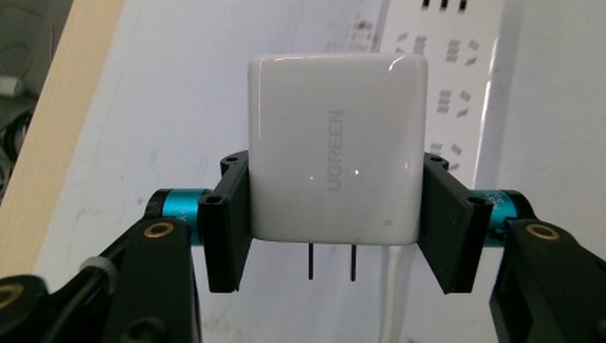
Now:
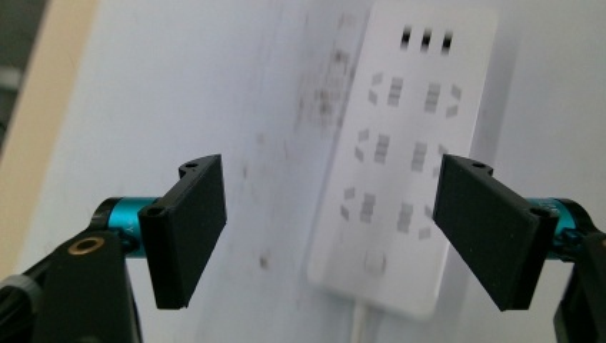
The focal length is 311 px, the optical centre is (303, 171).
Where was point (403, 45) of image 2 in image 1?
[424, 7]
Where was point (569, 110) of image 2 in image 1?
[572, 64]
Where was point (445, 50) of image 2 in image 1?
[461, 8]
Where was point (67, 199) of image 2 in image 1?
[99, 165]
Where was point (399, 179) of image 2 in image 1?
[427, 122]
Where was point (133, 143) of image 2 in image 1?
[166, 110]
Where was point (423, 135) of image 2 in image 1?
[447, 83]
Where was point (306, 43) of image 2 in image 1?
[331, 14]
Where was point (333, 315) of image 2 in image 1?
[368, 257]
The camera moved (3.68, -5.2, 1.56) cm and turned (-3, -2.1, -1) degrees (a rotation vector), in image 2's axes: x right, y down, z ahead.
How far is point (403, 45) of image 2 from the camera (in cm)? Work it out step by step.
In image 1: (424, 7)
Lens distortion: small
Without the rotation = (424, 7) rotated by (3, 2.1, 1) degrees = (444, -15)
Shift in y = -15 − 45 = -60 px
Pixels from centre = -15 − 171 = -186 px
Depth = (focal length × move down − pixels from centre × move ahead) ÷ shift = (311 × (-5.2) − (-186) × 1.56) ÷ (-60) = (-1617.2 − (-290.16)) ÷ (-60) = -1327.04 ÷ (-60) = 22.1 cm
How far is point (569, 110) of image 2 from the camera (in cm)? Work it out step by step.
In image 1: (572, 64)
Lens distortion: small
Without the rotation = (572, 64) rotated by (3, 2.1, 1) degrees = (600, 47)
Shift in y = 47 − 110 = -63 px
Pixels from centre = 47 − 171 = -124 px
Depth = (focal length × move down − pixels from centre × move ahead) ÷ shift = (311 × (-5.2) − (-124) × 1.56) ÷ (-63) = (-1617.2 − (-193.44)) ÷ (-63) = -1423.76 ÷ (-63) = 22.6 cm
